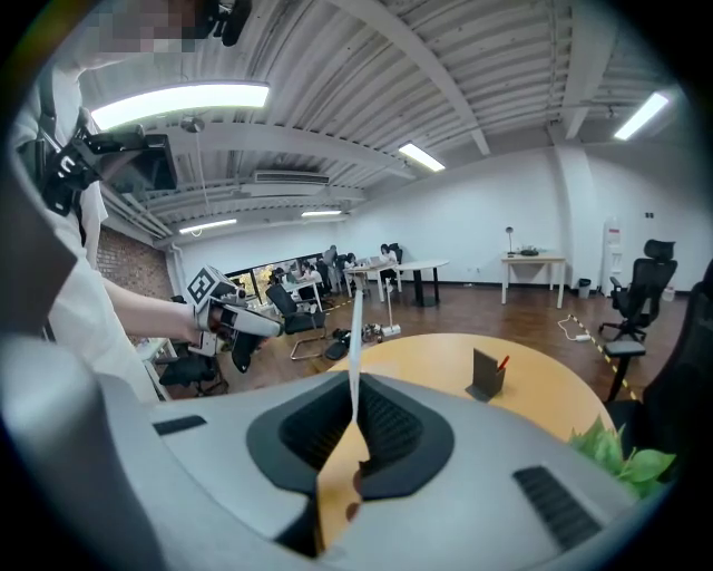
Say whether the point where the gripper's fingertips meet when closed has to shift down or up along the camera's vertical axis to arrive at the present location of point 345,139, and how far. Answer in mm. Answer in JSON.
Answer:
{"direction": "up", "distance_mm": 2388}

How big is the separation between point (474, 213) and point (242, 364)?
4576mm

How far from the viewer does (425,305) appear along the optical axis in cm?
297.4

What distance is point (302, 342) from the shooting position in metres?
2.535

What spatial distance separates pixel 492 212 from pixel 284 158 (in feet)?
13.217

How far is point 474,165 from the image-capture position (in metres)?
2.557

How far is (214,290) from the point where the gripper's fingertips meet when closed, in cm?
26.8

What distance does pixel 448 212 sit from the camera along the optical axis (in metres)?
3.322

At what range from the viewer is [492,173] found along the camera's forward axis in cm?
235.3

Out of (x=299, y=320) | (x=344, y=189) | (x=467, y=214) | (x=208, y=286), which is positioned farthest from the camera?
(x=344, y=189)

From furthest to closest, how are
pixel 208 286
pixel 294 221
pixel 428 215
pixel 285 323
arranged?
pixel 294 221 > pixel 428 215 > pixel 285 323 > pixel 208 286

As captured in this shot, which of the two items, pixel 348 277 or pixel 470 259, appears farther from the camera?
pixel 348 277

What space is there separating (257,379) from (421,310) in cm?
272.2

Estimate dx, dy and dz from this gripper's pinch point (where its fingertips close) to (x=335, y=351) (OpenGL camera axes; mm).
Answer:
(-233, -810, -1923)

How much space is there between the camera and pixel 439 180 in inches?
126.07

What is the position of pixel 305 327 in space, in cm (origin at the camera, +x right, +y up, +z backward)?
(-61.4, -54.5, -201.8)

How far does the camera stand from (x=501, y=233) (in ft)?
8.577

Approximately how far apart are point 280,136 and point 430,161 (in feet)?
7.229

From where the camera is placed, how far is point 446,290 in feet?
11.410

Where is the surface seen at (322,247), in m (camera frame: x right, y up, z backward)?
(-1.183, 1.348, -5.995)

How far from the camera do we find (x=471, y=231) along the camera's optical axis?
306.2 centimetres

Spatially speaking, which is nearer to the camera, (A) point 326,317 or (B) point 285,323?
(B) point 285,323

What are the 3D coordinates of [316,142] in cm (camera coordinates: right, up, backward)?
(-53.8, 201.5, -193.7)

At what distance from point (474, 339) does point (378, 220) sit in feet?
15.493

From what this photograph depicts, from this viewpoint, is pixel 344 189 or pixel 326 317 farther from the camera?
pixel 344 189

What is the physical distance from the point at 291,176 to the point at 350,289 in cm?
308.2

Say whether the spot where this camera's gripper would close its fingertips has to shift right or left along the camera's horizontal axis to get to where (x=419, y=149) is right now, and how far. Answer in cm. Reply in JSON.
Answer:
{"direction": "right", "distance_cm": 88.0}
